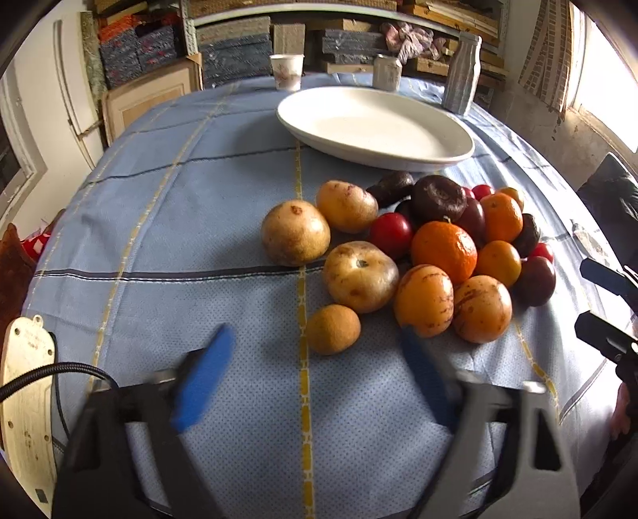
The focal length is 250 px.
Judging from the image, how far is the surface at (379,276) from the small brown fruit at (333,329)?
As the crow flies, the surface at (379,276) to the small brown fruit at (333,329) is 37mm.
does the surface at (222,126) exceed 680mm in distance from the camera
Return a boolean.
False
depth from camera for the small brown fruit at (333,329)
The depth of the small brown fruit at (333,329) is 117mm.
Identify the one closer to the camera: the surface at (285,102) or the surface at (379,276).
Of the surface at (285,102) and the surface at (379,276), the shallower in depth is the surface at (379,276).
